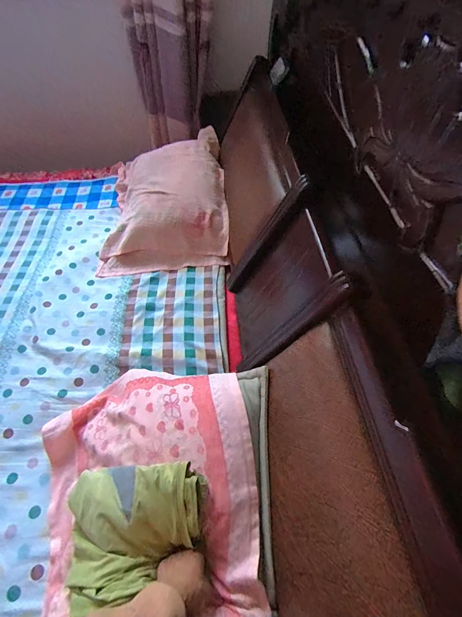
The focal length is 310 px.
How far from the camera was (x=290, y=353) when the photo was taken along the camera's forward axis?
571 mm

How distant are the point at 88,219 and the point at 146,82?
0.704 metres

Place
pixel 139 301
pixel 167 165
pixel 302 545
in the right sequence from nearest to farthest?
pixel 302 545 → pixel 139 301 → pixel 167 165

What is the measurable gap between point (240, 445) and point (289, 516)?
13.0 centimetres

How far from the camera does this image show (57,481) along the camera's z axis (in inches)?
26.09

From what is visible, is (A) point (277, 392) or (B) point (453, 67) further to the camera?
(A) point (277, 392)

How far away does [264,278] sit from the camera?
0.784m

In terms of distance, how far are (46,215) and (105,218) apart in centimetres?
23.7

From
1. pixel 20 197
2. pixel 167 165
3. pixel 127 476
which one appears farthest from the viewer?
pixel 20 197

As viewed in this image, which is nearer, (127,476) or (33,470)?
(127,476)

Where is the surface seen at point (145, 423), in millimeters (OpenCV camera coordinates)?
(-162, 219, 583)

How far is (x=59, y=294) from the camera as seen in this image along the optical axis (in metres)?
0.941

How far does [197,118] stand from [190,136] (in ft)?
0.284

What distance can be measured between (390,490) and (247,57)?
1.602m

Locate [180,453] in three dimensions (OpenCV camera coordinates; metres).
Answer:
(-0.089, 0.253, 0.538)

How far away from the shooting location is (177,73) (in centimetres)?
131.9

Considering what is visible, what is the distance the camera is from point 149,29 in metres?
1.199

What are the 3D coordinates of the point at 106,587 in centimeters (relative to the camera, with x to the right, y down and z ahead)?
(-18.5, 41.5, 45.8)

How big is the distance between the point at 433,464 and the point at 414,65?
53.3 centimetres

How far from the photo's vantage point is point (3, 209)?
119.1cm

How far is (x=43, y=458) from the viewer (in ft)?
2.257

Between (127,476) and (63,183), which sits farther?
(63,183)

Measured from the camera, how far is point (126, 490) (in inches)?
20.02
